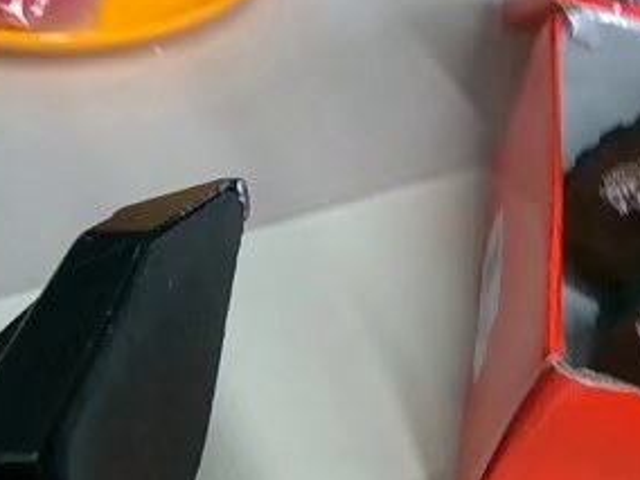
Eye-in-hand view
spatial distance the spot at pixel (636, 433) to the spot at pixel (409, 192) (cm): 16.1
viewer distance to the spot at pixel (332, 91) (cm): 36.5
Euclidean the spot at pixel (607, 199)–the spot at pixel (332, 91) (cm): 13.7
farther target (the spot at pixel (636, 433), the spot at pixel (10, 359)): spot at pixel (636, 433)
